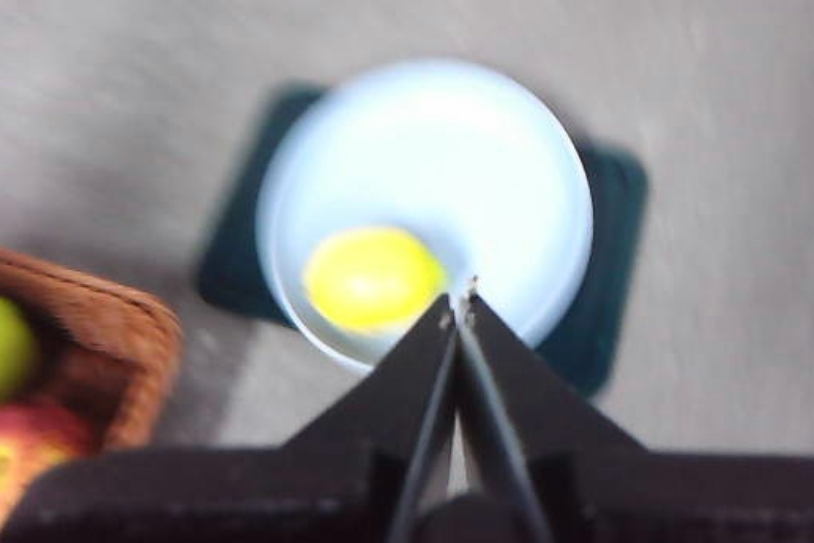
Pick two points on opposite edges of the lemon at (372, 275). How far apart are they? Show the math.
Physical span ≈ 6.5 cm
Edges: (329, 319), (413, 235)
Span in pixels = √((413 − 329)² + (319 − 235)²) = 119 px
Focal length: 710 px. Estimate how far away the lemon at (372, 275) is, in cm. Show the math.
Depth = focal length × physical span / span in pixels = 710 × 6.5 / 119 = 38.8 cm
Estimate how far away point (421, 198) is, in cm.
44.9
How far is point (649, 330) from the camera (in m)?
0.408
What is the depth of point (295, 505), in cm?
5.3
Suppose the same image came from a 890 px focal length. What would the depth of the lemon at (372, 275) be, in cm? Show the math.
Depth = focal length × physical span / span in pixels = 890 × 6.5 / 119 = 48.6 cm
